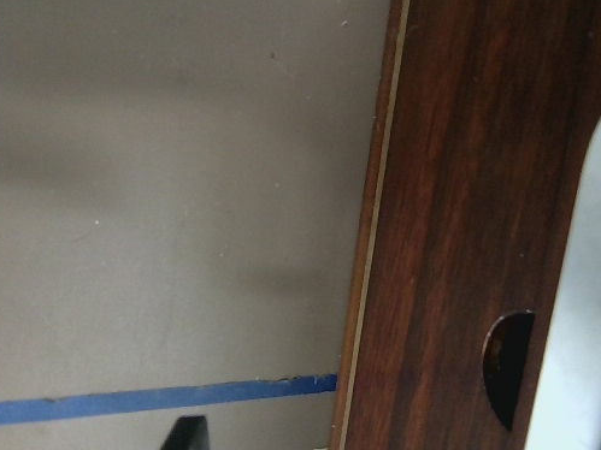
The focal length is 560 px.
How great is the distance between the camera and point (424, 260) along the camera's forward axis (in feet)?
0.719

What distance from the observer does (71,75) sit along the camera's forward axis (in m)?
0.208

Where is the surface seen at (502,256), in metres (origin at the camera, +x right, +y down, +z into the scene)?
(0.067, 0.011, 0.181)

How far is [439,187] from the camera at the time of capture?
0.212 metres

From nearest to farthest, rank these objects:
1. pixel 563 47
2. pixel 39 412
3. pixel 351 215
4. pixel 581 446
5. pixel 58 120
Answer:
pixel 581 446 < pixel 563 47 < pixel 58 120 < pixel 39 412 < pixel 351 215

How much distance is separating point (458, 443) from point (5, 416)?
174mm

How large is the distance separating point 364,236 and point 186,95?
0.102 meters

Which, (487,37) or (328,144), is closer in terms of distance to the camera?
(487,37)

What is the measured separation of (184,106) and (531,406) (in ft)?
0.545

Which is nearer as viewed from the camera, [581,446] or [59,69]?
[581,446]

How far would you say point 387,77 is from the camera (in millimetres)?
249

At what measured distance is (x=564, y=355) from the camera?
0.366 feet

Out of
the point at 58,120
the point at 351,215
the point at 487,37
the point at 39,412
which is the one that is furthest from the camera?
the point at 351,215

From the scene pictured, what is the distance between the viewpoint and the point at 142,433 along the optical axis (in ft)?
0.819

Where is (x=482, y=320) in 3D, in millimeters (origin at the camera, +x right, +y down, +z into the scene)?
(63, 33, 189)

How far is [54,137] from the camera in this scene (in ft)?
0.691

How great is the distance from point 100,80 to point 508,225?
0.512ft

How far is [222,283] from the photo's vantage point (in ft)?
0.814

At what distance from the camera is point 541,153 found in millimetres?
166

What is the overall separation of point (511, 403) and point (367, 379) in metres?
0.087

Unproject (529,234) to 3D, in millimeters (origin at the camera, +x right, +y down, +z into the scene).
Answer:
(72, 3, 170)

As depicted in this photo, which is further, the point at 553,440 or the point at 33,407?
the point at 33,407

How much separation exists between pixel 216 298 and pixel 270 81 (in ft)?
0.320
